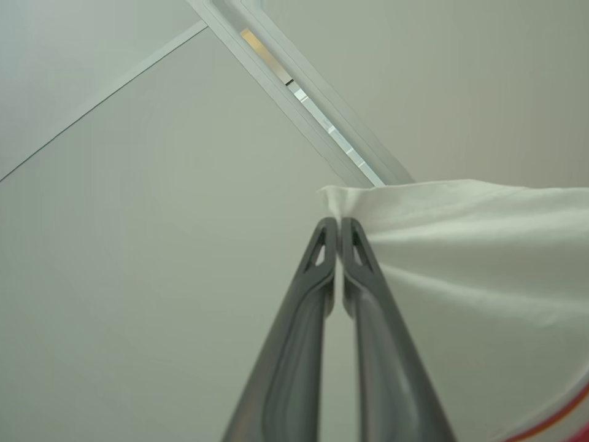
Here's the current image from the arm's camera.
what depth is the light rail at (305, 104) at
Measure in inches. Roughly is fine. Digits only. 18
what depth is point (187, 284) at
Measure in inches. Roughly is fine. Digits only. 18
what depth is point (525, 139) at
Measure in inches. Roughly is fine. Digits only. 16
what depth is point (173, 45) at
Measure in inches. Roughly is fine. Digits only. 19
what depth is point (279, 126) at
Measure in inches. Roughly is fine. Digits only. 18
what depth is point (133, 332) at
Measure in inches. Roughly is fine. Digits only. 18
